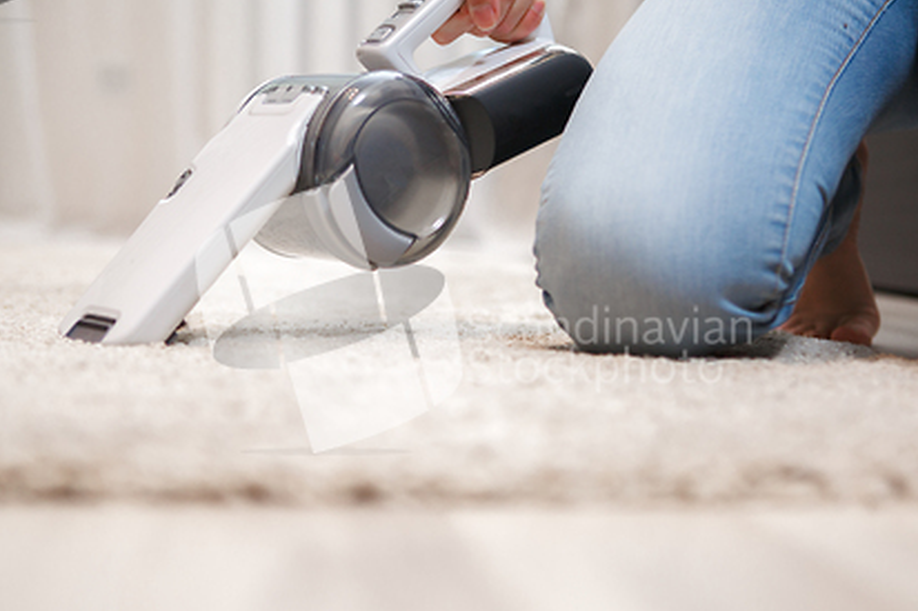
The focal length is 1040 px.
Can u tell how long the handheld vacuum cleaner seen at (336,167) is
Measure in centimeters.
About 41.0 centimeters, I think.
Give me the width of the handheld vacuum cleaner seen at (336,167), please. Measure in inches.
Around 6.0 inches, I'd say.
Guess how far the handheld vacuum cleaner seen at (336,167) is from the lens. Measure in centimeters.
72.1 centimeters, roughly.
